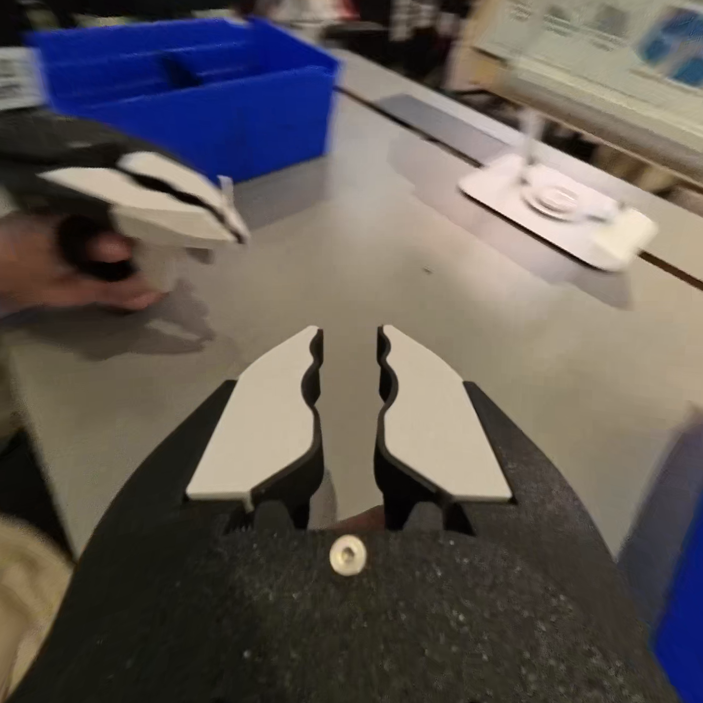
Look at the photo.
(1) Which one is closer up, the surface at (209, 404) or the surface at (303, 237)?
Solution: surface at (209, 404)
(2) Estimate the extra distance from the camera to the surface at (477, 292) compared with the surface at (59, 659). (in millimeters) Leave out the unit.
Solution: 266
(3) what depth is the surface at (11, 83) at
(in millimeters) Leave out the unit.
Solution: 162
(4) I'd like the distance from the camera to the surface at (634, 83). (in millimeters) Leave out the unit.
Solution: 248
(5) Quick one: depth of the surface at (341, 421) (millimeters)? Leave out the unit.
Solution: 223
